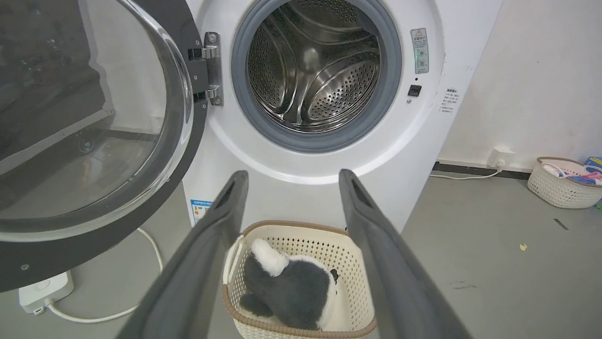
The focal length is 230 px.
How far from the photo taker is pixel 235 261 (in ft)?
1.562

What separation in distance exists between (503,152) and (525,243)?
18.82 inches

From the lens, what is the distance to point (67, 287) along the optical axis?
1.682ft

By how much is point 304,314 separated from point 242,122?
42.2cm

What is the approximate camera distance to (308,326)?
1.462 feet

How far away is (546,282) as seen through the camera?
0.654 meters

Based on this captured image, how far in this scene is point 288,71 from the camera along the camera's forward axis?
2.639 feet

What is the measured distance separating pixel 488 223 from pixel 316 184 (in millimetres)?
771

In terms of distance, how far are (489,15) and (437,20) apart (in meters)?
0.089

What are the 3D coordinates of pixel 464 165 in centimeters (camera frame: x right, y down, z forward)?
(84.0, 0.9, 114.9)

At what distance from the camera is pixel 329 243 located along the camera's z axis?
585mm

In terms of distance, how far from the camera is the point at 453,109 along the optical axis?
18.34 inches

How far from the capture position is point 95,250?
0.342 m

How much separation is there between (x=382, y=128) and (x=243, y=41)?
343mm

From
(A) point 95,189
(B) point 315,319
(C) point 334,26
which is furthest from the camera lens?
(C) point 334,26

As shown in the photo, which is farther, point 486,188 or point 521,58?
point 486,188

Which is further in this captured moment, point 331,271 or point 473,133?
point 473,133

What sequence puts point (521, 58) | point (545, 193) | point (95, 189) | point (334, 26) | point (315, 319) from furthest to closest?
1. point (545, 193)
2. point (521, 58)
3. point (334, 26)
4. point (315, 319)
5. point (95, 189)

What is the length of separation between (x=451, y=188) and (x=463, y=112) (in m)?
0.349

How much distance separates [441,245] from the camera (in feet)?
2.503

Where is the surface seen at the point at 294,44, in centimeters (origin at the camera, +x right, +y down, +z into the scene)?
(-1.7, -39.8, 76.1)

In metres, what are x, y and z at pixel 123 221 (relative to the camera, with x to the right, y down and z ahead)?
(-0.290, 0.095, 0.371)

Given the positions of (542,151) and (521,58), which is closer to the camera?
(521,58)
